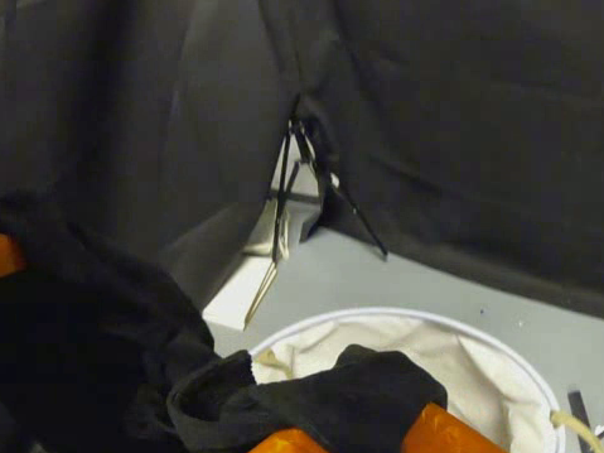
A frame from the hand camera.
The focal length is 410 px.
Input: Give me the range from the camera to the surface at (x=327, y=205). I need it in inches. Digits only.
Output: 41.1
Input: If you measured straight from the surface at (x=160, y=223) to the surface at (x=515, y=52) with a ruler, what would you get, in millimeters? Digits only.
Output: 929
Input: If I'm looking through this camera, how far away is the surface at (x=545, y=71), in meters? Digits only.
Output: 0.624
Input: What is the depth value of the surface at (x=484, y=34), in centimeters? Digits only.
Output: 69.6
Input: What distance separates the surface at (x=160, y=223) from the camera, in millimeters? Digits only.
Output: 994
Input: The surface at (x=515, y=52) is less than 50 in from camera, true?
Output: yes
